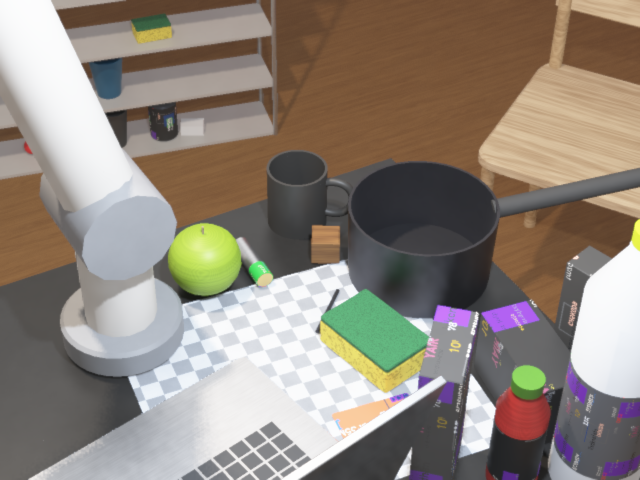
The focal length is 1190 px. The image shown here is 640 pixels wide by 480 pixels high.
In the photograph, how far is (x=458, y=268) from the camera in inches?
50.92

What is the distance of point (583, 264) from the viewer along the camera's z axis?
3.769 ft

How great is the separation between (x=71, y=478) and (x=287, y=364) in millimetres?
262

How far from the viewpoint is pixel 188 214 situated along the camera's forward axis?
2963 millimetres

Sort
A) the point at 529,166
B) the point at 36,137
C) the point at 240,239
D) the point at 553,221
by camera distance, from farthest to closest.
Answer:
the point at 553,221 → the point at 529,166 → the point at 240,239 → the point at 36,137

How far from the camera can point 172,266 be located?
132.7 cm

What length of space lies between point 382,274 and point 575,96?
4.522 feet

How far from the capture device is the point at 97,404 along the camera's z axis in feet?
4.05

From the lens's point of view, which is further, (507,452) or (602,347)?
(507,452)

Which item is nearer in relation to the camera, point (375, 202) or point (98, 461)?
point (98, 461)

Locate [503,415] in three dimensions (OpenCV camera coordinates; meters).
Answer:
(0.168, 0.161, 1.095)

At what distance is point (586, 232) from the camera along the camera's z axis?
2.93 m

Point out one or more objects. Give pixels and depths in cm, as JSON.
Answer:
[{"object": "box", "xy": [451, 402], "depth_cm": 103.1}, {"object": "cube", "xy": [325, 244], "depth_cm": 138.2}]

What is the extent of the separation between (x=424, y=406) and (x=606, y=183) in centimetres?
46.3

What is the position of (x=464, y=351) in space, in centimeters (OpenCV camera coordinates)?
(12.6, 9.7, 104.2)

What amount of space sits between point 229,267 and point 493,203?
305 mm

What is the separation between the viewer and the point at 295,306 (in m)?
1.35

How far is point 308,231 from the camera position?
1.43 meters
